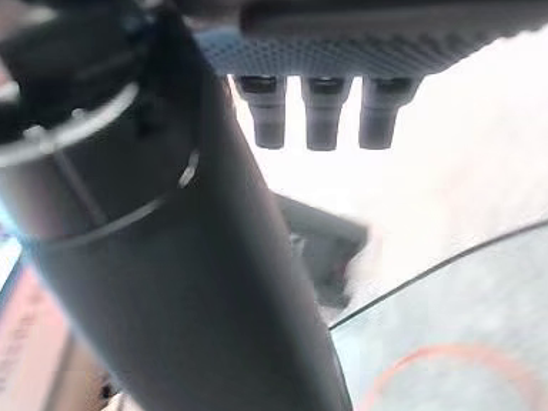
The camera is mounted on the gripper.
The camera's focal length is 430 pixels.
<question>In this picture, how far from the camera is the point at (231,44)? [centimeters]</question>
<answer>~6.7 cm</answer>
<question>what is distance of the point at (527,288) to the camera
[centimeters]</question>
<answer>~21.6 cm</answer>
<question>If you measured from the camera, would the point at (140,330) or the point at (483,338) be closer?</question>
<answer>the point at (140,330)</answer>
